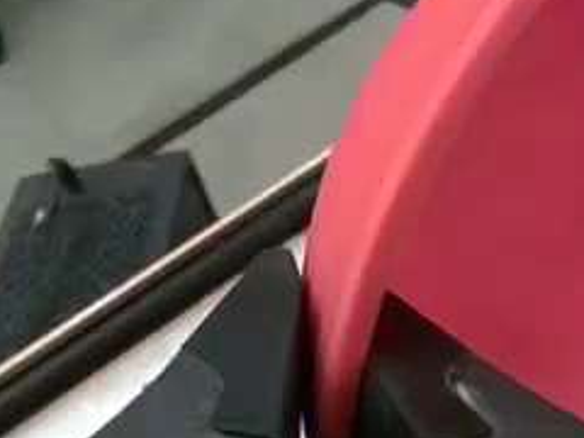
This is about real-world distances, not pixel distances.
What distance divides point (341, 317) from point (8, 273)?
82.9 centimetres

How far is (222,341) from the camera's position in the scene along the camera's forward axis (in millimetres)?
79

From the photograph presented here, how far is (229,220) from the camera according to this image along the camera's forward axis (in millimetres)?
437

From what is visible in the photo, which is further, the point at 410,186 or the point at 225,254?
the point at 225,254

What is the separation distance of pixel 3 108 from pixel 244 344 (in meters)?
2.134

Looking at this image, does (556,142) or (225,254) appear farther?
(225,254)

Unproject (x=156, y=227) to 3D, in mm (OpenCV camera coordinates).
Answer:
(-146, 9, 841)

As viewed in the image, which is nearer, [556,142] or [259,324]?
[259,324]

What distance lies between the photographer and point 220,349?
0.077 m

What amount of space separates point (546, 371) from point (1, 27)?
2.482 m

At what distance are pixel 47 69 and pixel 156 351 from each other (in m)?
1.878

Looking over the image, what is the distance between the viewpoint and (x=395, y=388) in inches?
2.79

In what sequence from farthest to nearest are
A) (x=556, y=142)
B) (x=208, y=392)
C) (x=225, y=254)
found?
(x=225, y=254) → (x=556, y=142) → (x=208, y=392)

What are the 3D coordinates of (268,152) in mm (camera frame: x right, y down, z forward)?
(-52, -142, 1660)

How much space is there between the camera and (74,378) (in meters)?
0.400

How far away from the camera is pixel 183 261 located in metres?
0.427

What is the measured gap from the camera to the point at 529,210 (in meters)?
0.126

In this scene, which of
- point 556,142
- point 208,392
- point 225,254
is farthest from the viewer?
point 225,254

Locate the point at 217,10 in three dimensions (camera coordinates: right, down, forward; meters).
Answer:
(-0.205, -0.568, 2.109)

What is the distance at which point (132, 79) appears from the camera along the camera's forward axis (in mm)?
1976

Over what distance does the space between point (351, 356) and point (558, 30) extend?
0.063 meters

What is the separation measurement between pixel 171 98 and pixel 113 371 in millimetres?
1527

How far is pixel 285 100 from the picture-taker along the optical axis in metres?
1.771
